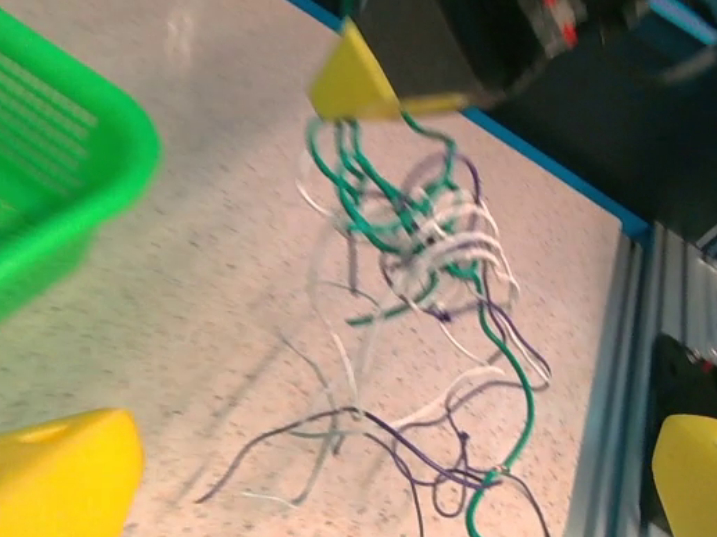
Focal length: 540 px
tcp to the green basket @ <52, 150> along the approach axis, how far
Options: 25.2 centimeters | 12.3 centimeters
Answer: 25.2 centimeters
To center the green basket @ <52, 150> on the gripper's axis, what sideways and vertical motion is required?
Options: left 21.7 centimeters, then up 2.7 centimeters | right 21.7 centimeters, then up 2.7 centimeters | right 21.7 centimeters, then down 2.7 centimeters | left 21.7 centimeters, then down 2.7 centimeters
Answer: left 21.7 centimeters, then down 2.7 centimeters
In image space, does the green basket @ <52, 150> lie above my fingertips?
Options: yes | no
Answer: yes
